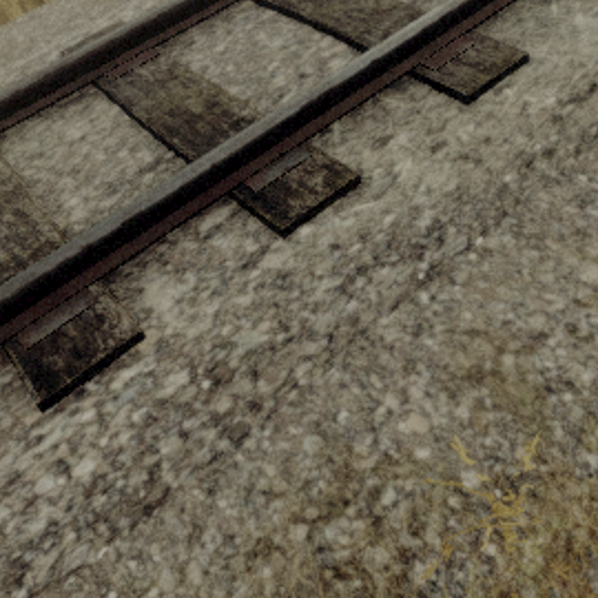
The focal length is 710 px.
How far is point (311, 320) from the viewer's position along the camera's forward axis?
300 cm

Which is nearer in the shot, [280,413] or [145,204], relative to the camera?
[280,413]

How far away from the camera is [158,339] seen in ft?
9.84

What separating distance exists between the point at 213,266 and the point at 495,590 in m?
1.63

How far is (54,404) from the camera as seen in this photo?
289 cm

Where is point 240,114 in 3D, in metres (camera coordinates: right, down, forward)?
(-0.32, -1.02, 3.77)

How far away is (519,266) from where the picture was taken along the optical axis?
3073 mm

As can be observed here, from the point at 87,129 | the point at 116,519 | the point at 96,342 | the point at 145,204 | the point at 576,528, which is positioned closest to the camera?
the point at 576,528

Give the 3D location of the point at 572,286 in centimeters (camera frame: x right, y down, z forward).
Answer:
(112, -7, 296)

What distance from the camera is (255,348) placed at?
2.94 meters

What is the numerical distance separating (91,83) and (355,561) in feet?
10.4

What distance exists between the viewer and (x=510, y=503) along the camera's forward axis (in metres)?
2.55

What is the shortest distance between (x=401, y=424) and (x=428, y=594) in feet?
1.83

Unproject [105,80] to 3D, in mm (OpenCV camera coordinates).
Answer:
(-1213, -1368, 4237)

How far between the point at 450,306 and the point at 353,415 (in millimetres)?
628

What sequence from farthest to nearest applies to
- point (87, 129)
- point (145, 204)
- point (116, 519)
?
point (87, 129) > point (145, 204) > point (116, 519)

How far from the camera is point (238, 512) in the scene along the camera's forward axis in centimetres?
266

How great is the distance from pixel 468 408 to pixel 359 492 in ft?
1.65

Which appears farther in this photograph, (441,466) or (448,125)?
(448,125)

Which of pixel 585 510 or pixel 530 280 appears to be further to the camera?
pixel 530 280

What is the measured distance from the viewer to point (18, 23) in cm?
542

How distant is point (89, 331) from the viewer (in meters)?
3.02

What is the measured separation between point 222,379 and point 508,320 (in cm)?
117
